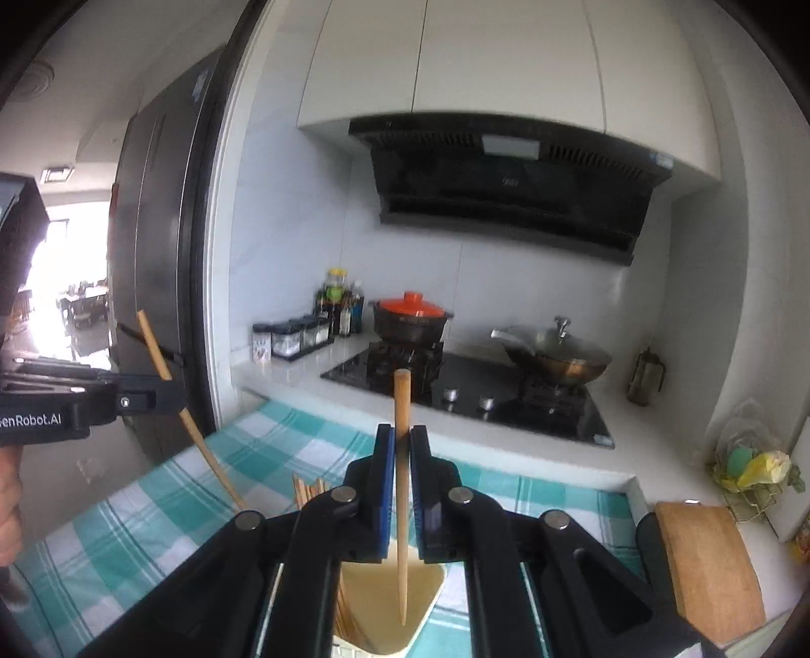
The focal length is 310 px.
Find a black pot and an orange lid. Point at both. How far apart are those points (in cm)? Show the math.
Black pot: pixel (398, 327), depth: about 85.2 cm
Orange lid: pixel (411, 304), depth: about 85.7 cm
Difference in the image plane: about 7.4 cm
Depth difference = 85.7 - 85.2 = 0.5 cm
Straight-line distance = sqrt(difference in the image plane^2 + depth difference^2) = sqrt(7.4^2 + 0.5^2) = 7.4 cm
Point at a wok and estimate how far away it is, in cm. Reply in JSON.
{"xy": [555, 355], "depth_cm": 65.5}
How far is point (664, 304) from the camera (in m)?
0.796
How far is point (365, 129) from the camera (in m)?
0.699
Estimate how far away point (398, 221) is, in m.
1.027
